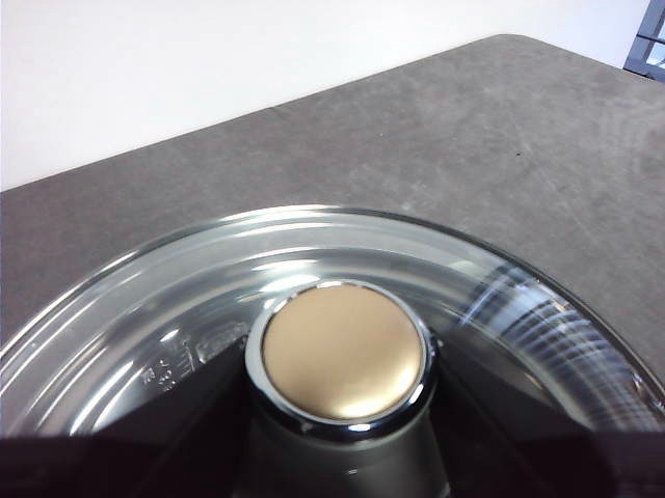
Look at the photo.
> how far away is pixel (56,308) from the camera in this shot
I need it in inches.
Approximately 6.4 inches.
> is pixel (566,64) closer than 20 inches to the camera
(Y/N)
N.
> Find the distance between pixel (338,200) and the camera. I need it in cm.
Approximately 51.7 centimeters.
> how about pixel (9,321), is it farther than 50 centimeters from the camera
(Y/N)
N.
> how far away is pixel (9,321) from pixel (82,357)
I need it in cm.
Approximately 30.1 centimeters.
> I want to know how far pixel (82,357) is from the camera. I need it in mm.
Approximately 158 millimeters.
